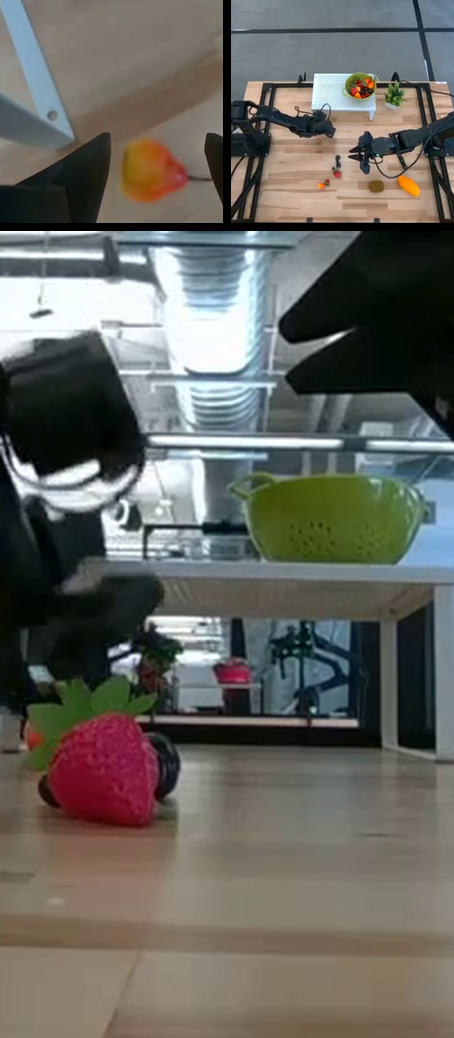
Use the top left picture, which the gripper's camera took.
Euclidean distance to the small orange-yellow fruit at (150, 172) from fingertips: 1.6cm.
